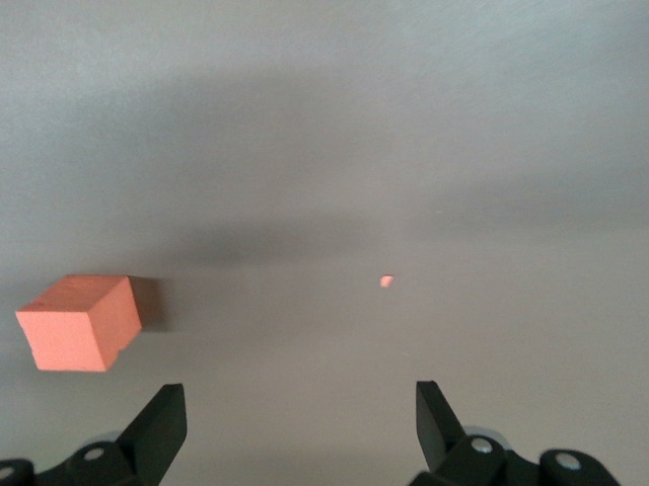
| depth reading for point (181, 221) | 33.9 cm |
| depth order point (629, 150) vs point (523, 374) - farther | Point (523, 374) |
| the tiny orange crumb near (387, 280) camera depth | 35.1 cm |
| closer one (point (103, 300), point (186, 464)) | Point (103, 300) |
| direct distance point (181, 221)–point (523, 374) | 35.7 cm |
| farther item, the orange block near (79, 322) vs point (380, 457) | Point (380, 457) |
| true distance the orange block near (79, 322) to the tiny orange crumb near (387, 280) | 25.7 cm |
